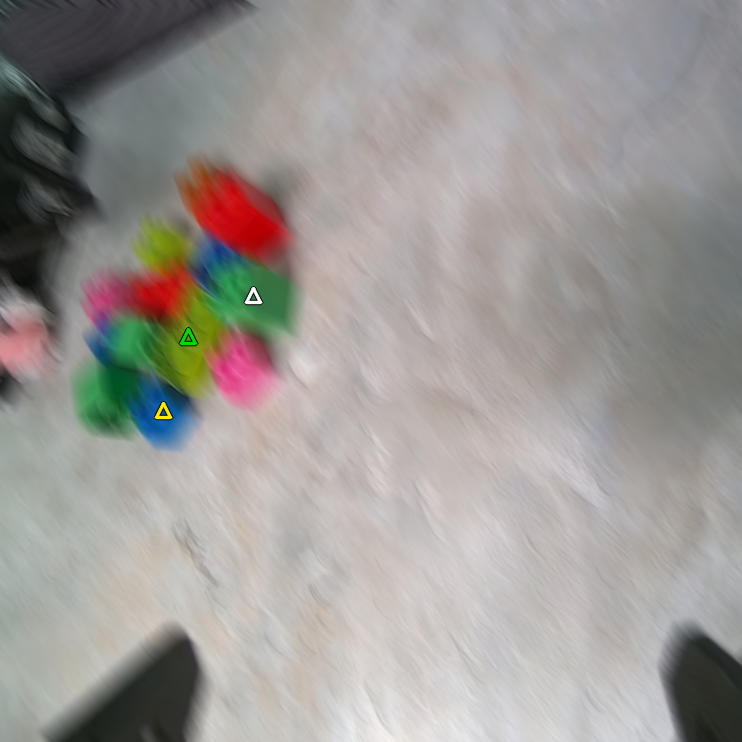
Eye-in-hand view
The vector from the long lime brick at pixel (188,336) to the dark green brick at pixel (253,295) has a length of 8.6 cm.
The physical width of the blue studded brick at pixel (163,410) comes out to 4.0 cm.
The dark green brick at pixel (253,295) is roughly 5.2 cm across.
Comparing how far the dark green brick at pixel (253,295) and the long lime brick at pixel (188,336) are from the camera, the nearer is the dark green brick.
